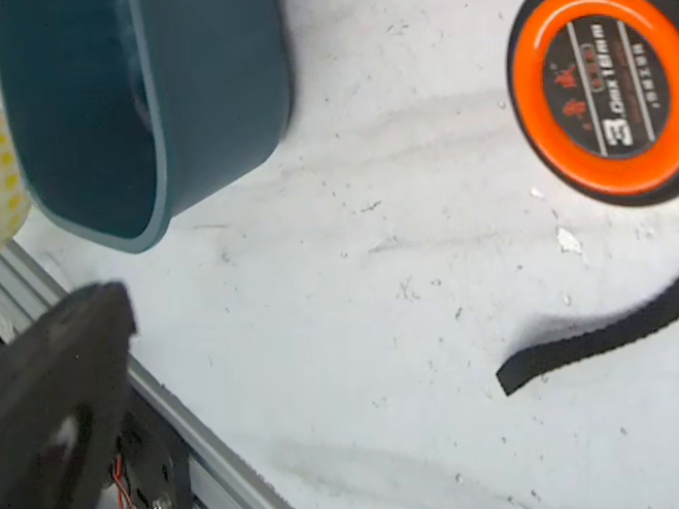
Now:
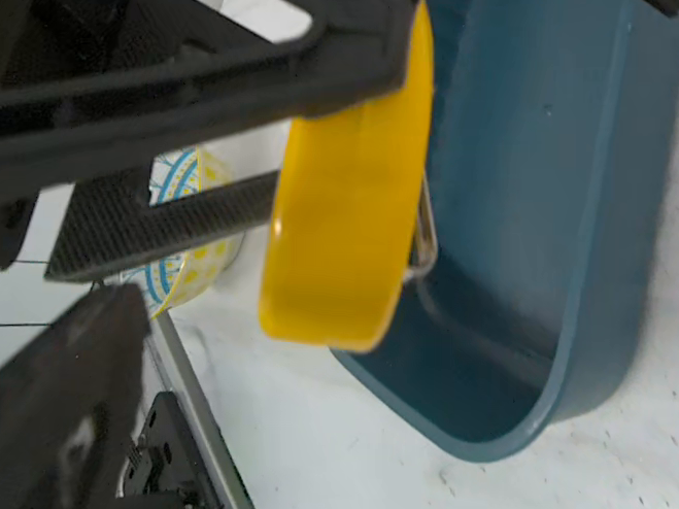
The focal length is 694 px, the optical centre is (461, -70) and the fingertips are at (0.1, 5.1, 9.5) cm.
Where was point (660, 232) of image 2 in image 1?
out of view
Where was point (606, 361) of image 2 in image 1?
[240, 107]
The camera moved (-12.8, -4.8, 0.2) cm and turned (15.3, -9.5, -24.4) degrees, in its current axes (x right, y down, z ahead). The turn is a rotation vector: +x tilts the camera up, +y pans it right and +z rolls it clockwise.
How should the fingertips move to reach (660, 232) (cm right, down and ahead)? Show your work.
In image 1: out of view, so can't triangulate
Depth by eye ≈ 28.6 cm
Right of the camera ≈ 8.2 cm
Down from the camera ≈ 11.6 cm
Offset = (right, down, depth) - fingertips = (8.2, 11.6, 28.6) - (0.1, 5.1, 9.5) = (8.1, 6.5, 19.1) cm
Between the fingers? no
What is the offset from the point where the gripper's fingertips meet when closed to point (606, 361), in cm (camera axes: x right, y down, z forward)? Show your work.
In image 1: (240, 107)
Lens distortion: small
Without the rotation = (240, 107) rotated by (-15.3, 9.5, 24.4) degrees = (250, 211)
Shift in x = 250 - 606 = -356 px
Pixels from centre = 250 - 461 = -211 px
Depth = (focal length · move right - pixels from centre · move ahead) / shift = (694 · (-12.8) - (-211) · 0.2) / (-356) = (-8883.2 - (-42.2)) / (-356) = -8841 / (-356) = 24.8 cm
Right of the camera ≈ 5.2 cm
Down from the camera ≈ 14.4 cm
Offset = (right, down, depth) - fingertips = (5.2, 14.4, 24.8) - (0.1, 5.1, 9.5) = (5.1, 9.3, 15.3) cm
Between the fingers? no
